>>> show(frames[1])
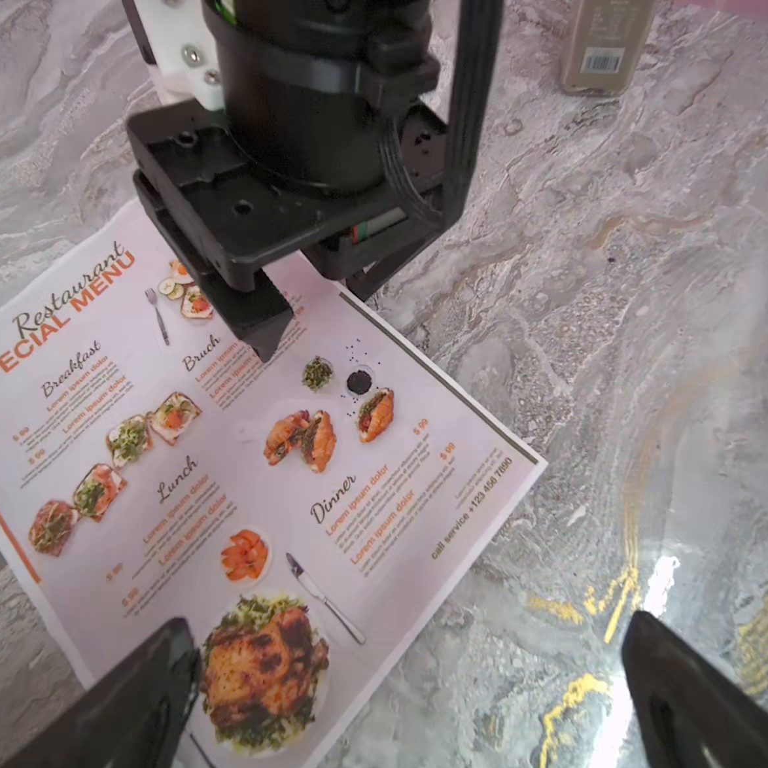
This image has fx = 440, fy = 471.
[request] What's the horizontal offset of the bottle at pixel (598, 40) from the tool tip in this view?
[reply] Right by 11.1 centimeters.
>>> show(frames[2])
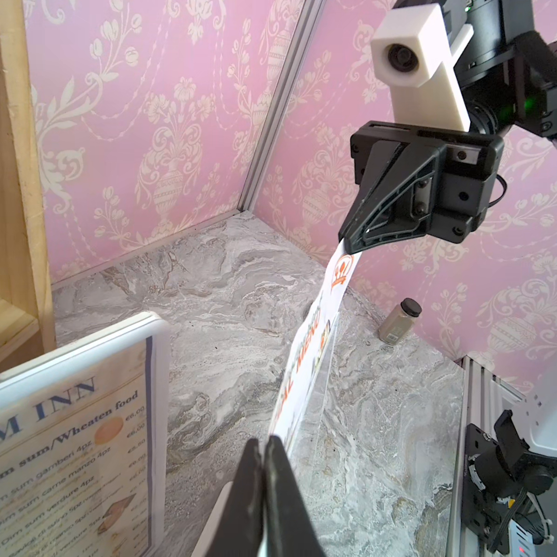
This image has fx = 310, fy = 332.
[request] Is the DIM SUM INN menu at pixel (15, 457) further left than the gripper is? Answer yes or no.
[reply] Yes.
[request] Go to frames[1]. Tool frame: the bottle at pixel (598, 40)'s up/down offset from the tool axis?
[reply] Up by 14.2 centimeters.
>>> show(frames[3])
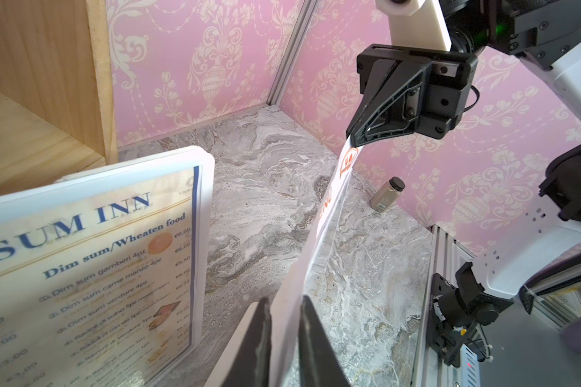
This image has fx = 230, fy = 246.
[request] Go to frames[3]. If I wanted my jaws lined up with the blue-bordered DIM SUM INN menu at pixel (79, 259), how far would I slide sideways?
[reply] Left by 12.5 centimeters.
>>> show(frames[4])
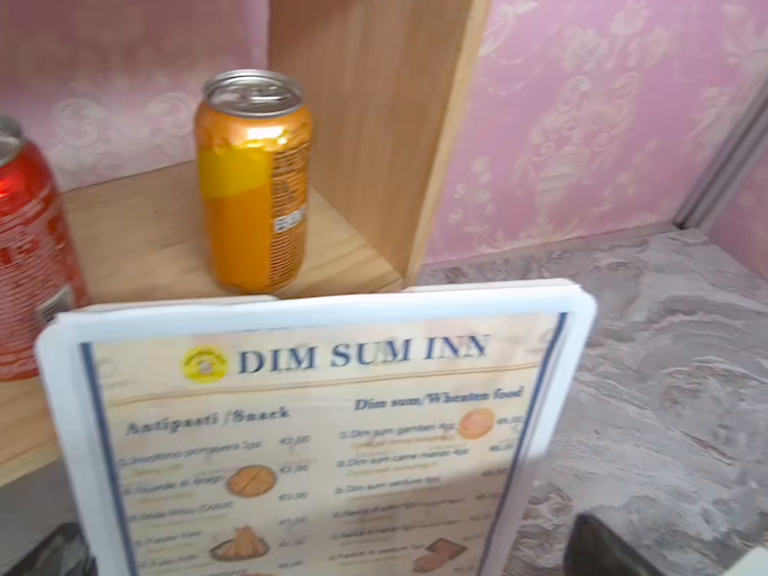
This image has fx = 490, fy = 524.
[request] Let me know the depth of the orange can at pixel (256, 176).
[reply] Approximately 25.1 centimeters.
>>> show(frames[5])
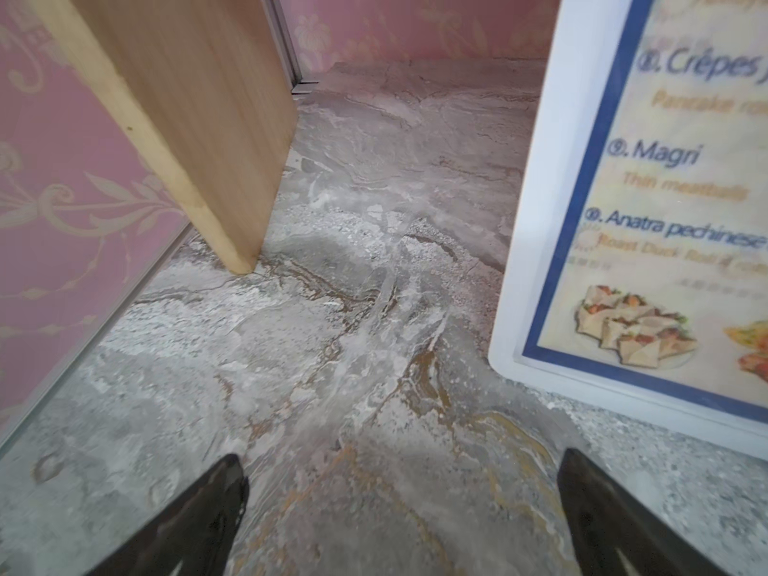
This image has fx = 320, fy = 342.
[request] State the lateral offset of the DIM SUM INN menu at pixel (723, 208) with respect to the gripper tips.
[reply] Right by 8.0 centimeters.
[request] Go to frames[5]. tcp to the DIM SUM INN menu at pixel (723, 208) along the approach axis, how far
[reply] Approximately 1.7 centimeters.
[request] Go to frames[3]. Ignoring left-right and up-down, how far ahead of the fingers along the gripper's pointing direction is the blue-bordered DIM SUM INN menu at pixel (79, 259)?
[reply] Approximately 4.3 centimeters.
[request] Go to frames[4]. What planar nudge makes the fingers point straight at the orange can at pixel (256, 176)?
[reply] Left by 3.8 centimeters, up by 1.3 centimeters.
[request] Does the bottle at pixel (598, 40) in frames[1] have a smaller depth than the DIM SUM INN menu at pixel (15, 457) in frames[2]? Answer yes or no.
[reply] No.
